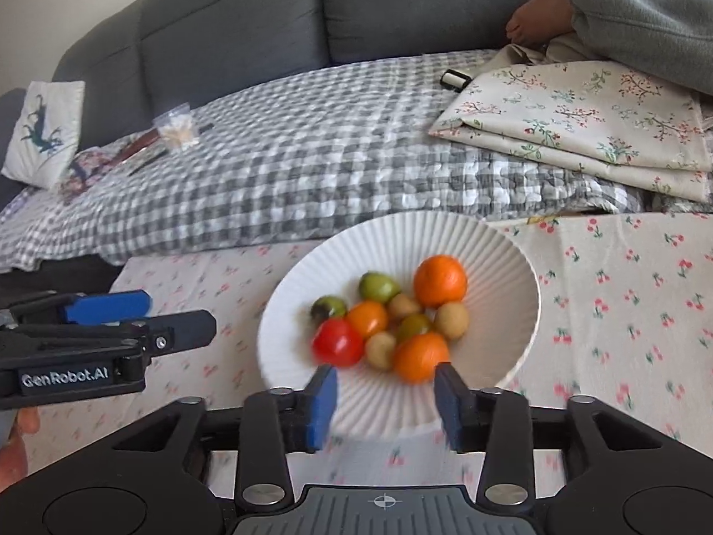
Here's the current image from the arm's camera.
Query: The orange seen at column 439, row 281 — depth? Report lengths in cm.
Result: around 30.5 cm
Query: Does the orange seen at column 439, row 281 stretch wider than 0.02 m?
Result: yep
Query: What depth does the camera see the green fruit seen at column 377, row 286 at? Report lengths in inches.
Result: around 13.2 in
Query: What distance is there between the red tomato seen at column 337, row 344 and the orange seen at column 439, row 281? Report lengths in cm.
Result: around 8.7 cm
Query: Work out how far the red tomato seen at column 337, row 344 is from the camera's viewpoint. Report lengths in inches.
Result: around 11.4 in
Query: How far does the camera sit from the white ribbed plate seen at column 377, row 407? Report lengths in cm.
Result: around 26.3 cm
